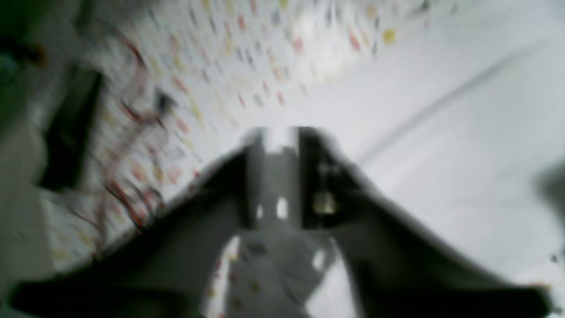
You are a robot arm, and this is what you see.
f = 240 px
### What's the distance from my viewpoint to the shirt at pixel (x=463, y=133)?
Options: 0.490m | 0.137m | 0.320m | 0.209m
0.209m

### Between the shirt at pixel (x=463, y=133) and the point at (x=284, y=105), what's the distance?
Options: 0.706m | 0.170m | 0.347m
0.170m

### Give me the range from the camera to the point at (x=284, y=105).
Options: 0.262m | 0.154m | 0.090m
0.262m

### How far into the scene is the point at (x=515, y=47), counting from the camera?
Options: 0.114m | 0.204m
0.204m

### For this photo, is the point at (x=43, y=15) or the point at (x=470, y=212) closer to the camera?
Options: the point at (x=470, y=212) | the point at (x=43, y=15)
the point at (x=470, y=212)

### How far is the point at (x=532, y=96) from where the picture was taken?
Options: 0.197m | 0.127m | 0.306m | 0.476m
0.197m

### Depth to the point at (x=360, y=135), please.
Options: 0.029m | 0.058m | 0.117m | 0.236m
0.236m

